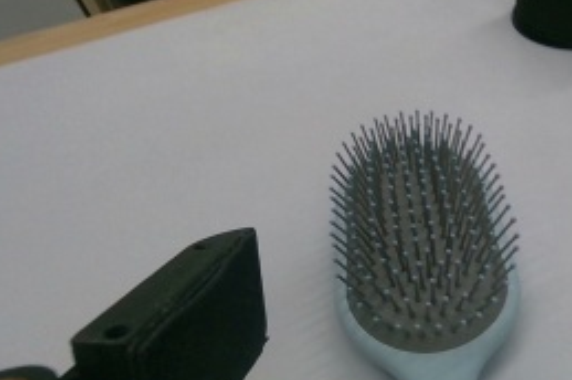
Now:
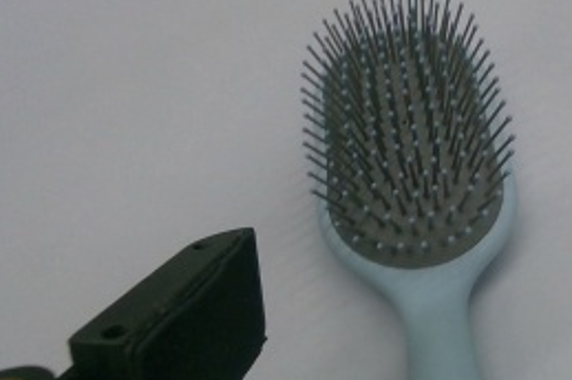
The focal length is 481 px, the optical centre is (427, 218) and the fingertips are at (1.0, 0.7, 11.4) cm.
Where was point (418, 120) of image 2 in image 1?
[433, 218]
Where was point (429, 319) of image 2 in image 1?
out of view
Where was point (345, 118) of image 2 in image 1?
[370, 213]
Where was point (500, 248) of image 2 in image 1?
[505, 337]
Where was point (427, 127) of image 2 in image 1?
[440, 224]
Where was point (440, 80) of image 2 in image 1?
[453, 186]
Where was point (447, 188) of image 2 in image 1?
[458, 279]
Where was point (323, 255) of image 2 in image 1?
[337, 340]
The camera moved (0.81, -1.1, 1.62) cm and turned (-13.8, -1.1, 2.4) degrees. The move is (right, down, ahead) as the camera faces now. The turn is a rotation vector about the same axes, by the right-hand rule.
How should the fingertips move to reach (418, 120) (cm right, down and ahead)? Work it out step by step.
In image 1: (433, 218)
Lens distortion: small
With the camera's turn undone = (433, 218) rotated by (13.8, 1.1, -2.4) degrees = (440, 99)
Shift in x = 440 - 418 = 22 px
Pixels from centre = 440 - 427 = 13 px
Depth = (focal length · move right - pixels from centre · move ahead) / shift = (481 · 0.81 - 13 · 1.62) / 22 = (389.61 - 21.06) / 22 = 368.55 / 22 = 16.8 cm
Right of the camera = (x - centre x) · depth / focal length = (418 - 427) · 16.8 / 481 = -0.3 cm
Down from the camera = (y - centre y) · depth / focal length = (120 - 218) · 16.8 / 481 = -3.4 cm
Offset = (right, down, depth) - fingertips = (-0.3, -3.4, 16.8) - (1.0, 0.7, 11.4) = (-1.3, -4.1, 5.4) cm
Would closing now pinch that exact spot? no
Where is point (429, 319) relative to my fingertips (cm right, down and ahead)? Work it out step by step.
In image 1: out of view, so can't triangulate
Estimated depth ≈ 14.9 cm
Right of the camera = (x - centre x) · depth / focal length = (429 - 427) · 14.9 / 481 = 0.1 cm
Down from the camera = (y - centre y) · depth / focal length = (319 - 218) · 14.9 / 481 = 3.1 cm
Offset = (right, down, depth) - fingertips = (0.1, 3.1, 14.9) - (1.0, 0.7, 11.4) = (-0.9, 2.4, 3.5) cm
Would closing now pinch that exact spot? no
